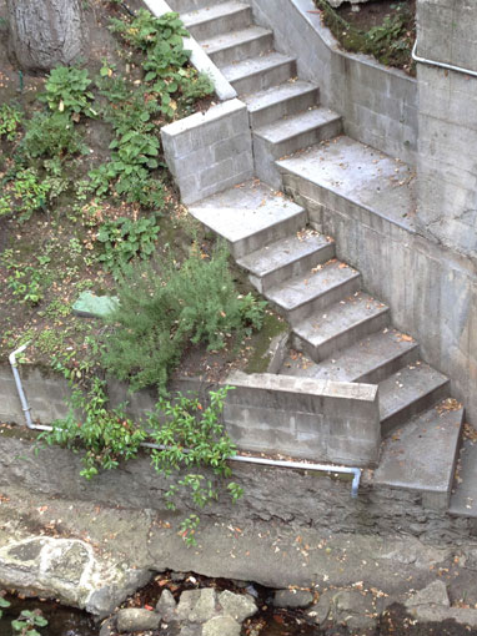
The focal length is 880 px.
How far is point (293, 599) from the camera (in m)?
8.04
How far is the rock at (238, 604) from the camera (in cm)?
803.9
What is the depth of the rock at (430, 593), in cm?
780.1
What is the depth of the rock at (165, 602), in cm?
818.8
